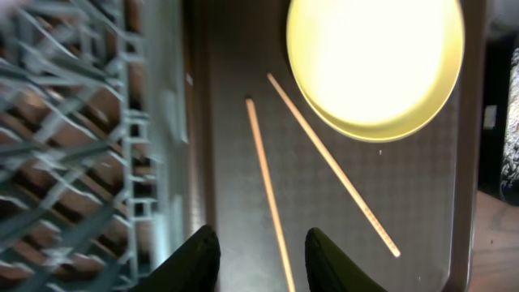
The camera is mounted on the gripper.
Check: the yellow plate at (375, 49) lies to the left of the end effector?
Nope.

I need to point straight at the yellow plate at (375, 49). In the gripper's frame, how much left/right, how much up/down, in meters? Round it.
It's 0.11 m right and 0.04 m up.

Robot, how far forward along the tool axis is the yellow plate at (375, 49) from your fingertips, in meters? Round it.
About 0.21 m along the axis.

